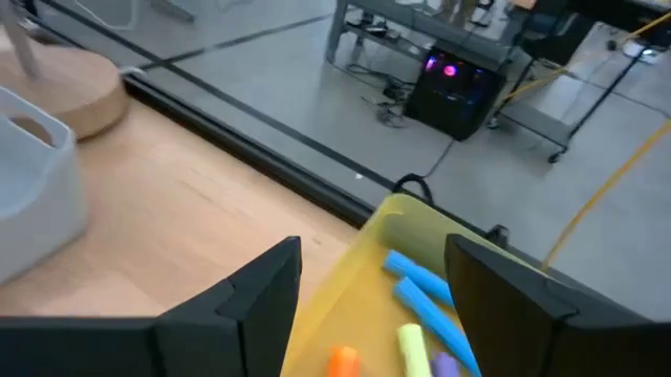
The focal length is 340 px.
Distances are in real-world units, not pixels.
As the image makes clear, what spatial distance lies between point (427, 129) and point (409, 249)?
6.824 ft

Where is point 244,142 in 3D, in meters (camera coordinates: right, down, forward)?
(-0.098, -0.049, 0.359)

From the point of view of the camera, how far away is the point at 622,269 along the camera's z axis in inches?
66.52

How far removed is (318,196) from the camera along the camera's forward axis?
0.334 m

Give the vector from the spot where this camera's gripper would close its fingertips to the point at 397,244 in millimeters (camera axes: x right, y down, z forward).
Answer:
(44, 31, 197)

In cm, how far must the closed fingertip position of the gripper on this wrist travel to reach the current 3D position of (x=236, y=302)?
5.5

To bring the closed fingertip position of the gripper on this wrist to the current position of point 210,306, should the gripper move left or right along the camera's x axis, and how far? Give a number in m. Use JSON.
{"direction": "left", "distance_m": 0.034}

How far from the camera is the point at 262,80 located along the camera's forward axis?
7.267 ft

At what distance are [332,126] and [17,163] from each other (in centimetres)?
178.9

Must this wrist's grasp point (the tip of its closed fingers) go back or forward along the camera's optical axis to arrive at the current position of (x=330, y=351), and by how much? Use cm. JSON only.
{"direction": "forward", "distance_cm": 12.8}

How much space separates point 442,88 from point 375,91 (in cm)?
50.5

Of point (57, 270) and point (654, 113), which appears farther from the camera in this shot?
point (654, 113)

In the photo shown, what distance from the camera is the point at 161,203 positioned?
29.5cm

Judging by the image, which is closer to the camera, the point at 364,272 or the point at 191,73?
the point at 364,272

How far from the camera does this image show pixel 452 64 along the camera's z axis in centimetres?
208.2

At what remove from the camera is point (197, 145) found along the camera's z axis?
35.9cm

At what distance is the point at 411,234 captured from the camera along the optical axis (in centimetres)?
29.4

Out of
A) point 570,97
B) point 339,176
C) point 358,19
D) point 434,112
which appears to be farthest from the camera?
point 570,97

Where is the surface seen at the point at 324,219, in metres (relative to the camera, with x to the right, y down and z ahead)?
(-0.012, 0.029, 0.327)

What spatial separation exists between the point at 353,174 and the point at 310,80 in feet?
3.217

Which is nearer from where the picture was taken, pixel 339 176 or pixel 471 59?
pixel 339 176

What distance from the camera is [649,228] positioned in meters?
2.005

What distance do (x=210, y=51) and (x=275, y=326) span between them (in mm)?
2605

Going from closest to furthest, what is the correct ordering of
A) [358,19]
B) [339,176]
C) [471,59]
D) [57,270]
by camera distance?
1. [57,270]
2. [339,176]
3. [471,59]
4. [358,19]

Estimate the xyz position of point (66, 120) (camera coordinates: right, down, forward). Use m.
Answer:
(-0.247, -0.063, 0.306)

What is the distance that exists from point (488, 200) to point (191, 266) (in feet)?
6.048

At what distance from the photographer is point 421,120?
2.313 metres
